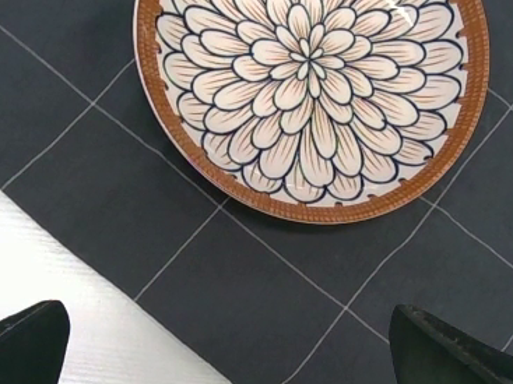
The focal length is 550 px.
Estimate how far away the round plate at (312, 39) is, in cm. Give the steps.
Real span ≈ 20.2 cm
Edges: (139, 65), (487, 65)
Span in the image = 487 - 139 = 348 px
Depth = focal length · real span / span in the image = 550 · 20.2 / 348 = 31.9 cm
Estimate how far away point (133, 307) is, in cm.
31.7
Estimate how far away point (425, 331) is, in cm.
12.1
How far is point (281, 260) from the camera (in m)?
0.33
